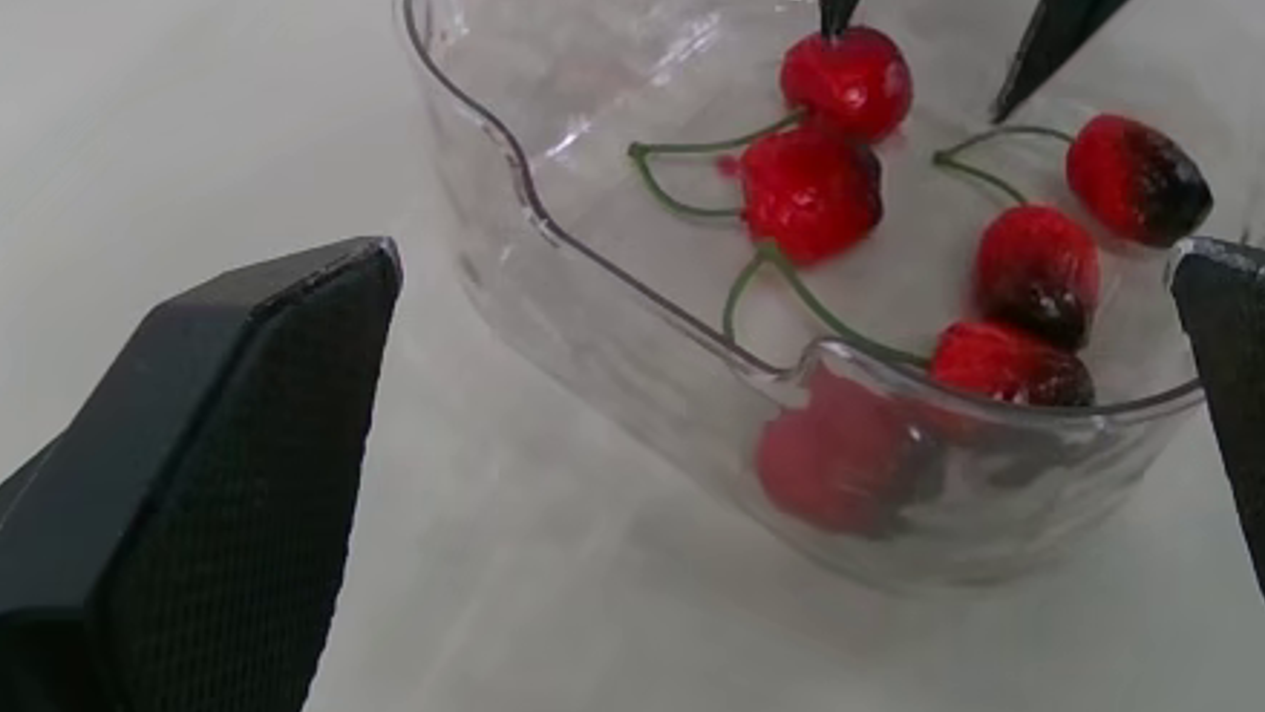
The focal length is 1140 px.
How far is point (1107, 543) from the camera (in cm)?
21.0
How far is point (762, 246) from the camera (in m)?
0.249
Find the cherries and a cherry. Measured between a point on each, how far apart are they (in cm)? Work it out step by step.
Cherries: pixel (805, 191), depth ≈ 24.0 cm
Cherry: pixel (848, 76), depth ≈ 25.6 cm
Offset in the image plane ≈ 2.8 cm
Depth offset = 25.6 - 24.0 = 1.6 cm
Distance = √(offset in the image plane² + depth offset²) = √(2.8² + 1.6²) = 3.2 cm
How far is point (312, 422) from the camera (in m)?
0.078
